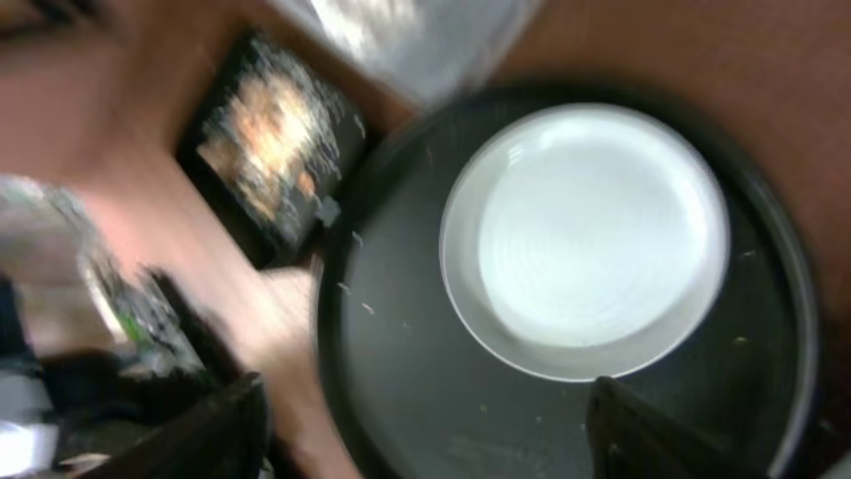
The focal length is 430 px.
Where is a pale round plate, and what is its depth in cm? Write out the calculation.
Pixel: (587, 234)
Edges: (440, 242), (728, 242)
Size in pixels = 728 - 440 = 288 px
Physical size ≈ 19.1 cm
Distance = focal length * physical size / size in pixels = 430 * 19.1 / 288 = 28.5 cm
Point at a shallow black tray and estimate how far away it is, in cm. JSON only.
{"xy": [444, 414], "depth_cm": 33.9}
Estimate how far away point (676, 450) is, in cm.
6.3
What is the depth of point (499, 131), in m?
0.346
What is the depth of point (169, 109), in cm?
60.3
